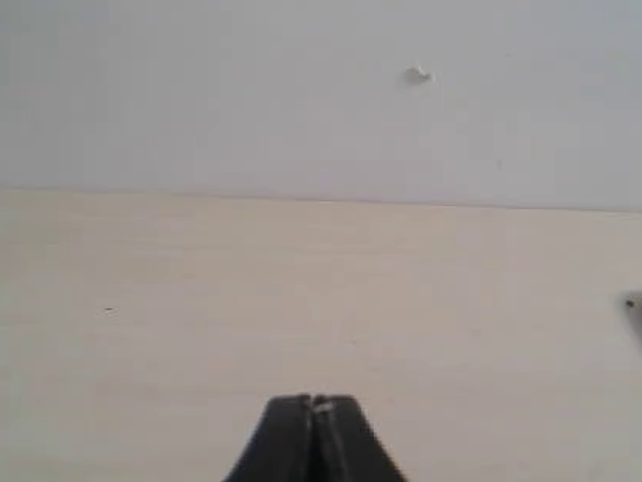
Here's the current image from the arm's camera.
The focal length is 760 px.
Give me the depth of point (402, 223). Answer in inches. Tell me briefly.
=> 27.1 inches from the camera.
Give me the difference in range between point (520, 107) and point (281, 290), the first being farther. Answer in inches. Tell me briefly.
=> Estimated 4.9 inches.
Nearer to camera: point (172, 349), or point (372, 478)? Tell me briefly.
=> Point (372, 478), by the look of it.
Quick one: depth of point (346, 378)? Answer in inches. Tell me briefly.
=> Estimated at 18.7 inches.
